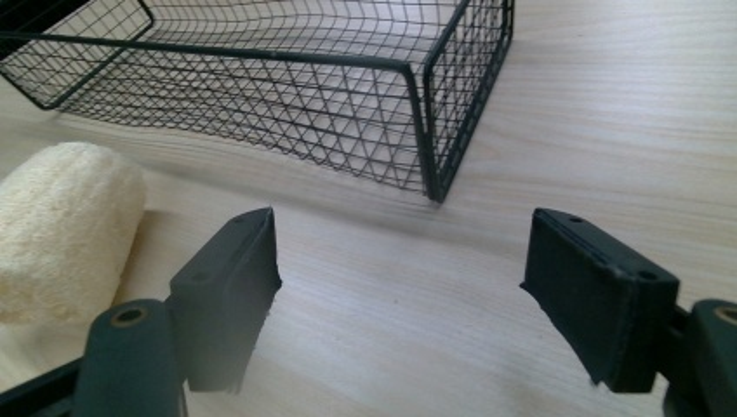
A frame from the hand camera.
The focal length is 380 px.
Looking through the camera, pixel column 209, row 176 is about 23.7 centimetres away.
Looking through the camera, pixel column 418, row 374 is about 14.0 centimetres away.
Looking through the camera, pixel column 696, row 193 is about 15.6 centimetres away.
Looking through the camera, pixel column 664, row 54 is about 20.5 centimetres away.
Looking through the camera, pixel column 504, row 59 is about 23.5 centimetres away.
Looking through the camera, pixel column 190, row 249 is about 20.3 centimetres away.
